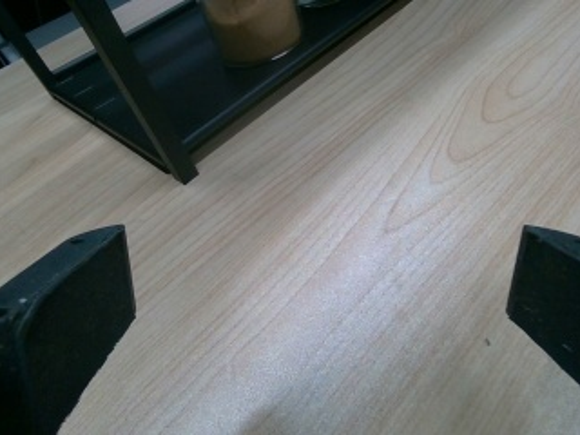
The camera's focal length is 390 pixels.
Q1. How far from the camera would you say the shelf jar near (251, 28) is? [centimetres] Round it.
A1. 22 cm

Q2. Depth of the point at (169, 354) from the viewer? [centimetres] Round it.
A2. 13 cm

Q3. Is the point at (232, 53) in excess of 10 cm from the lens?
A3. Yes

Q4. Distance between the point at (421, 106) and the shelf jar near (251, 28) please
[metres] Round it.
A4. 0.10 m

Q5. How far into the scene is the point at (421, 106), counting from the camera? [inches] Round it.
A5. 7 in

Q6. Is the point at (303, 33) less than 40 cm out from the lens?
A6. Yes

